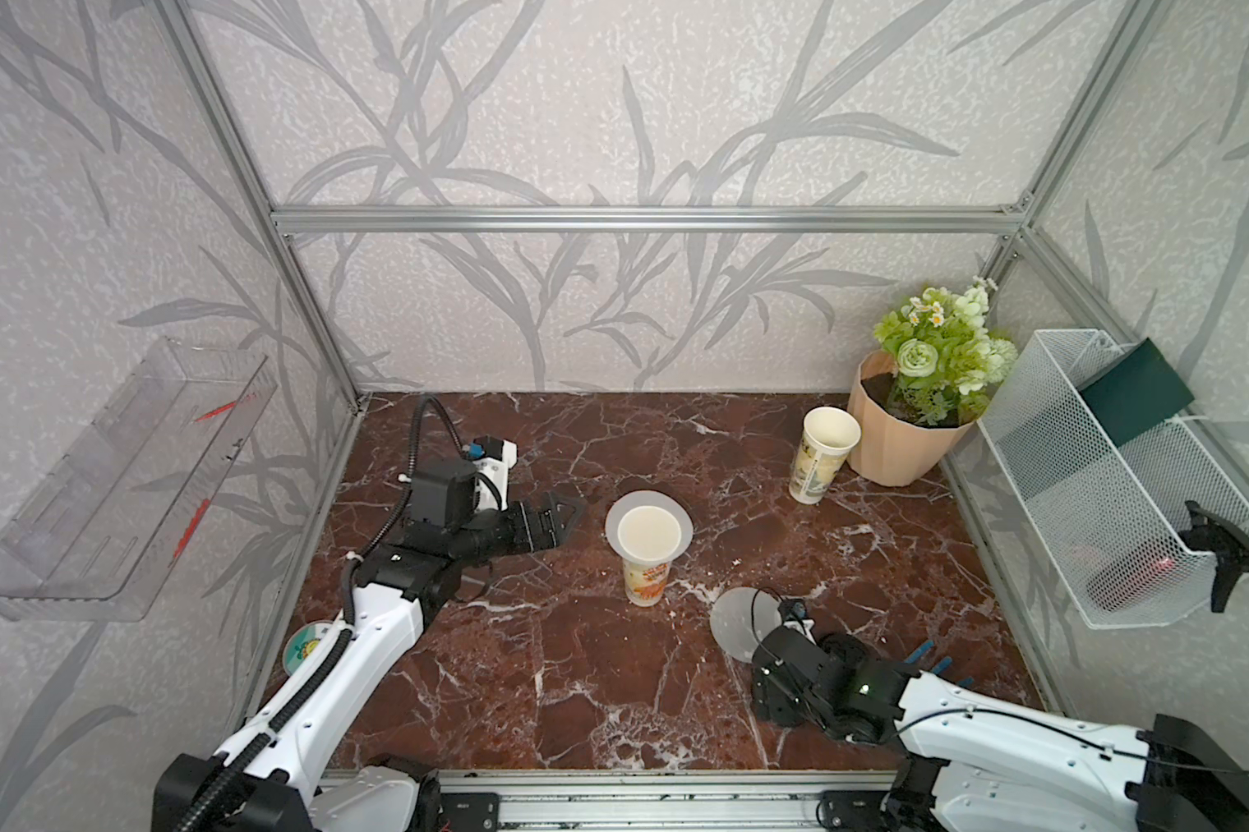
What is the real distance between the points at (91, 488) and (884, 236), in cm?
115.0
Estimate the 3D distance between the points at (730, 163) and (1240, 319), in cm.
63.9
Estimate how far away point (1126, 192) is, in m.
0.801
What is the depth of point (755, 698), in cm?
77.6
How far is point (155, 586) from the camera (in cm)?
60.4
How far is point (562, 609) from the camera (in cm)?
94.2
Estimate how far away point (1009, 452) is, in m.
0.878
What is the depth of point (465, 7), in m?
0.765
